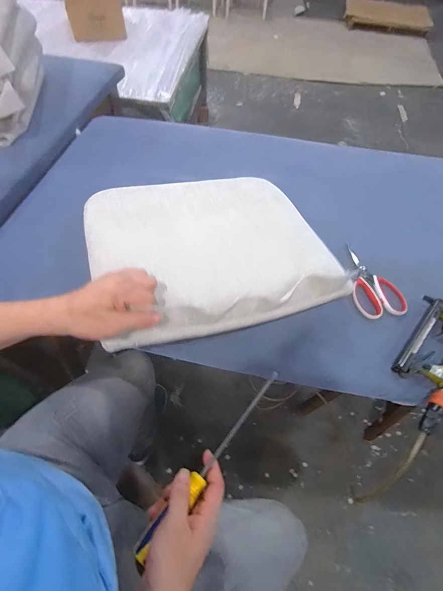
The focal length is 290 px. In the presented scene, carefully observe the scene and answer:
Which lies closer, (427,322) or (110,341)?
(110,341)

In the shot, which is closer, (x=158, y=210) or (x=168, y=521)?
(x=168, y=521)

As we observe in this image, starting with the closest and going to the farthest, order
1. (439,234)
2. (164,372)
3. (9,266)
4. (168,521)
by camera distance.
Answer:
(168,521)
(9,266)
(439,234)
(164,372)

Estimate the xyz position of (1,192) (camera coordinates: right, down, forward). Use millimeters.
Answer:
(-499, -233, 654)

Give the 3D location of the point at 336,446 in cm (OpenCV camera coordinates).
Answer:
(43.2, 56.4, 108.1)

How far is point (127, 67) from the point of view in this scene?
52.47 inches

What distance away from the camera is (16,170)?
2.302 feet

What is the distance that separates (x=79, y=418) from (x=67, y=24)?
6.511ft

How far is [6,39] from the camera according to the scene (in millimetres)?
660

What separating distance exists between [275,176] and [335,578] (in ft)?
4.094

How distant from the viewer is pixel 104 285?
0.363 meters

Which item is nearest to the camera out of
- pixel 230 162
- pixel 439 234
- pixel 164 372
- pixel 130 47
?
pixel 439 234

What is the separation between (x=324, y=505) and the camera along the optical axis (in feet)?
3.300

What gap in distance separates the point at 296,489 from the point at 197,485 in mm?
827

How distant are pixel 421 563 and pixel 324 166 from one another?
1.249 m

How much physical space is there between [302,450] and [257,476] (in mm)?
201

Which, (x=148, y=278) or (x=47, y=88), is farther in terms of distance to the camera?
(x=47, y=88)

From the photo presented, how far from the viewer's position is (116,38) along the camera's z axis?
153.2cm

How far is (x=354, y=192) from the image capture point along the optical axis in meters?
0.817

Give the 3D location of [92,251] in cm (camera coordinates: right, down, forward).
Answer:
(-21.8, -7.4, 48.7)

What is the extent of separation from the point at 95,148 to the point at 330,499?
1.370m

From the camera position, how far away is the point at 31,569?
24.6 centimetres

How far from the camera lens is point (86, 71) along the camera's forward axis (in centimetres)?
95.5
